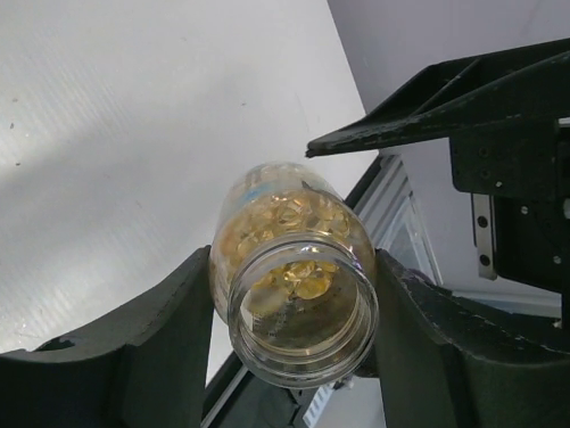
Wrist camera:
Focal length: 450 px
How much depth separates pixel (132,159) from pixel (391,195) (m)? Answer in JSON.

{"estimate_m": 0.344}

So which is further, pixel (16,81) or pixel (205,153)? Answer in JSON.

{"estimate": "pixel (205,153)"}

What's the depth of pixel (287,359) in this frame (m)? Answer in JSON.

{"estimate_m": 0.121}

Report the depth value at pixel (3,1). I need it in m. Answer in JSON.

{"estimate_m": 0.279}

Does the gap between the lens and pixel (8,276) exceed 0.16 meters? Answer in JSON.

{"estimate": true}

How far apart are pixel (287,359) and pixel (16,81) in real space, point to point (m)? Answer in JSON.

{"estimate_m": 0.265}

